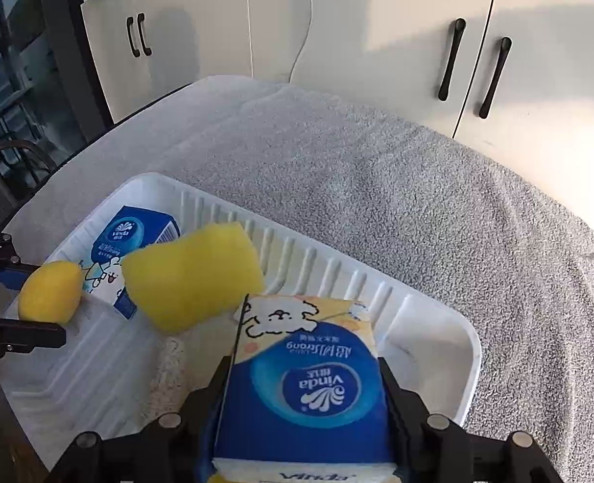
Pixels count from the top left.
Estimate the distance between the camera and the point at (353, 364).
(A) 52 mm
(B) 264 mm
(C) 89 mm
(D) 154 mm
(C)
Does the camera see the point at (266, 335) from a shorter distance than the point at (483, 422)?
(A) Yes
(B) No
(A)
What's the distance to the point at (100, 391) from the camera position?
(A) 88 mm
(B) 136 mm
(B)
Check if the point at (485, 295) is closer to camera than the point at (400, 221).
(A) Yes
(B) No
(A)
